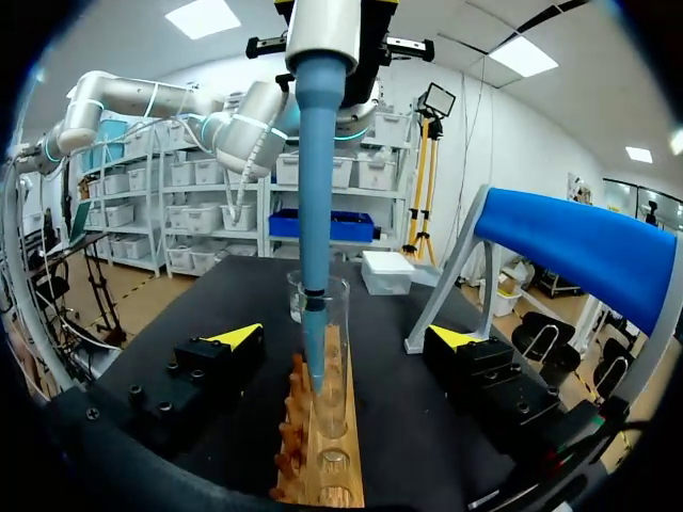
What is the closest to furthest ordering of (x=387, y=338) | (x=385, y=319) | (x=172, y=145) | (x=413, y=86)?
(x=387, y=338) < (x=385, y=319) < (x=172, y=145) < (x=413, y=86)

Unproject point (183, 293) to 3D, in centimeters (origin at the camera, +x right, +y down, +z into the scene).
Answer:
(-37.2, 10.2, 40.9)

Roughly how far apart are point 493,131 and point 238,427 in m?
3.214

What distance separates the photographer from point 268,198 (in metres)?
1.722

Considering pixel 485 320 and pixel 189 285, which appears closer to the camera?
pixel 485 320

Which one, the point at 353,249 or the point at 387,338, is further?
the point at 353,249

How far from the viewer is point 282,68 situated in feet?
5.929

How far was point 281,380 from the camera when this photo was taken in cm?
25.6

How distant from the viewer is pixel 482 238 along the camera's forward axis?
252mm

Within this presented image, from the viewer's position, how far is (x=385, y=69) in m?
1.862

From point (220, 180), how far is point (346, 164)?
1160mm

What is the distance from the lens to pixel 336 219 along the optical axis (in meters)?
2.138

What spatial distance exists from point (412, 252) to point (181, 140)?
2325 millimetres

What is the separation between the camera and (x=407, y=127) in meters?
1.600

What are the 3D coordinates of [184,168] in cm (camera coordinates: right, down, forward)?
(-153.1, -76.9, 162.3)

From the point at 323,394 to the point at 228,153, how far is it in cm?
31.9

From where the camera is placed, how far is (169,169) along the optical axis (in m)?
1.811

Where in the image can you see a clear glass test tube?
[328, 308]
